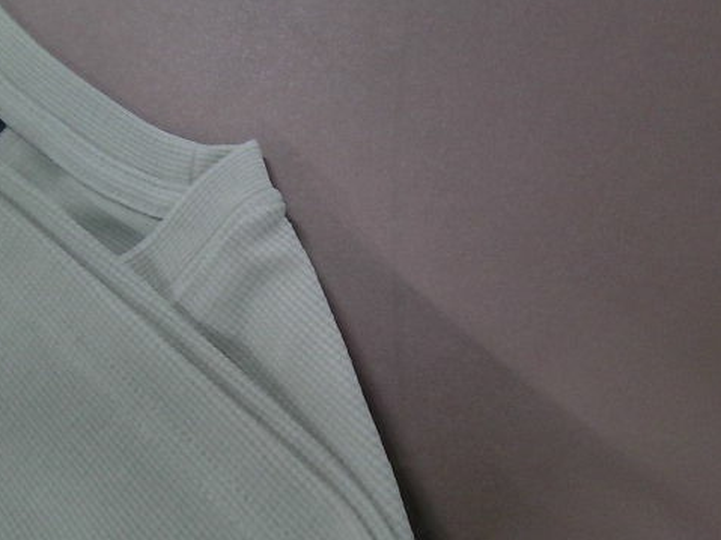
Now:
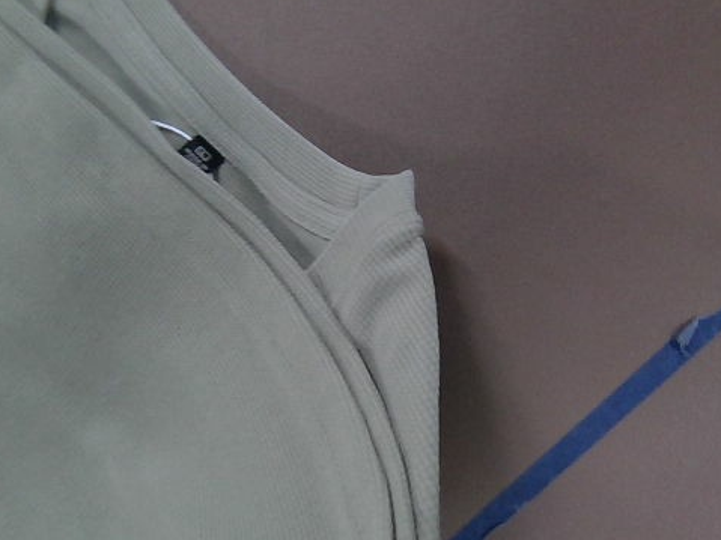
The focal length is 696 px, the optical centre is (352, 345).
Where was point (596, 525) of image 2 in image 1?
out of view
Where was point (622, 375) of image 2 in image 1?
out of view
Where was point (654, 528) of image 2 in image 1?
out of view
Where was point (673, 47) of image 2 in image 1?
out of view
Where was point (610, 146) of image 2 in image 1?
out of view
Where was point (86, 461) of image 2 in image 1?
out of view
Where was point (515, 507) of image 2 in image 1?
out of view
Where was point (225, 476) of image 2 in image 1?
out of view
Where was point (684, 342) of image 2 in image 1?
out of view
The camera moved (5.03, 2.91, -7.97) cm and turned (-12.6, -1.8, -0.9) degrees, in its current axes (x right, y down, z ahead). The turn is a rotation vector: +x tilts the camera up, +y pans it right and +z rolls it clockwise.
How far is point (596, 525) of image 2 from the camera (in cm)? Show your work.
Same point in image 1: out of view, so can't triangulate
Depth ≈ 27.0 cm
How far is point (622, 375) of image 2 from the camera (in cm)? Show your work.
Same point in image 1: out of view, so can't triangulate
Depth ≈ 26.2 cm
